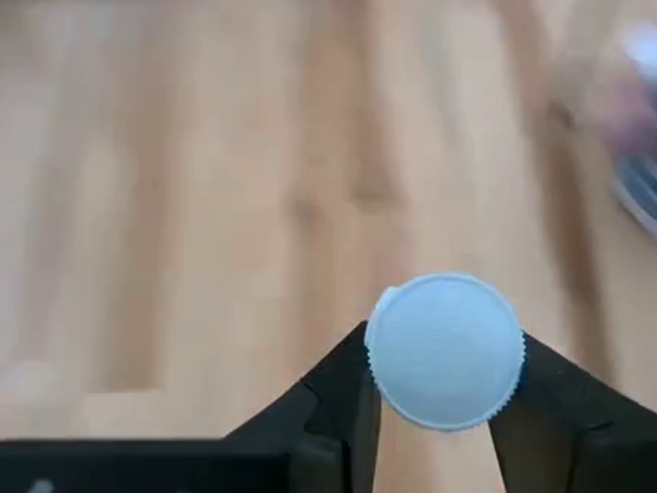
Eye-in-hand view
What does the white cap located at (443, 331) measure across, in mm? It measures about 27 mm.
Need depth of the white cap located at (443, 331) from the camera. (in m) 0.085 m or so.
